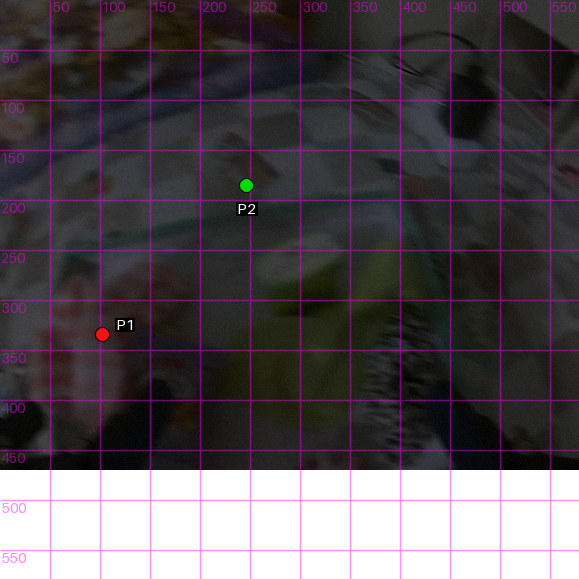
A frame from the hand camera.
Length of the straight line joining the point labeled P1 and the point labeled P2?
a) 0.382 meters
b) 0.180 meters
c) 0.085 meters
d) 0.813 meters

b) 0.180 meters

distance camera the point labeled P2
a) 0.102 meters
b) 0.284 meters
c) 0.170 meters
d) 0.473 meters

b) 0.284 meters

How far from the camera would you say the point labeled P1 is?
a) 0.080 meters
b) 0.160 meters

b) 0.160 meters

